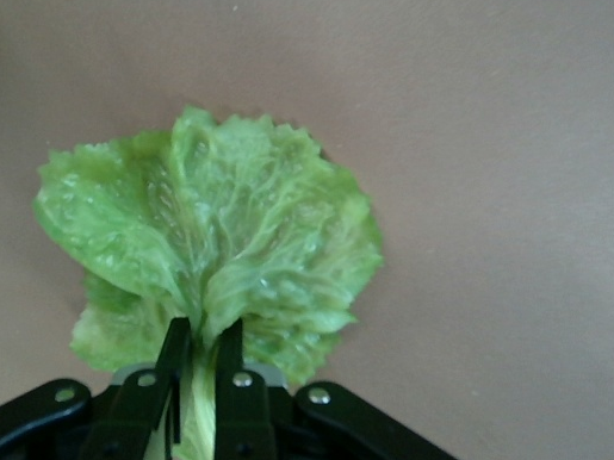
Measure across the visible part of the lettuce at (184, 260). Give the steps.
Actual span ≈ 11.3 cm
Opposite edges: (85, 362), (308, 134)
Span in pixels = √((308 - 85)² + (362 - 134)²) = 319 px
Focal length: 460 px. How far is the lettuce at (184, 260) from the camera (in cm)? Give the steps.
Distance from the camera = focal length × actual span / span in pixels = 460 × 11.3 / 319 = 16.3 cm
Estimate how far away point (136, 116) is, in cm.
16.3
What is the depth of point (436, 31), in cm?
13.5
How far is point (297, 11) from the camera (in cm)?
14.3
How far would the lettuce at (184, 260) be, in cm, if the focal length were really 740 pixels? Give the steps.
Distance from the camera = focal length × actual span / span in pixels = 740 × 11.3 / 319 = 26.2 cm
